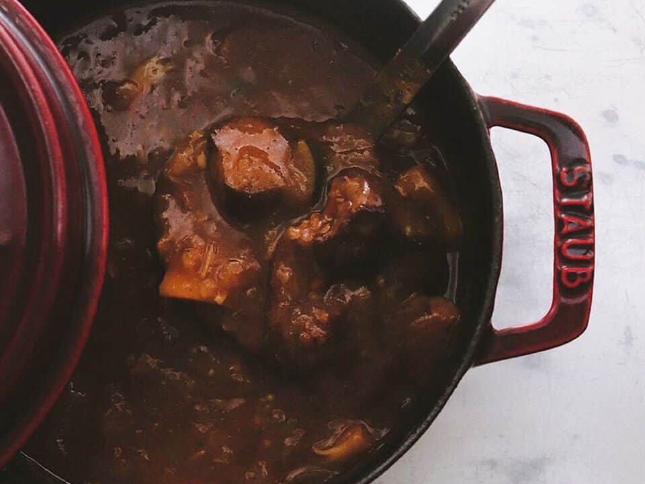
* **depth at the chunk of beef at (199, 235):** 49.6 centimeters
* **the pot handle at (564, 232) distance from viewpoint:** 48.5 centimeters
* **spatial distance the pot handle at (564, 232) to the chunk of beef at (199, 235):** 13.9 centimeters
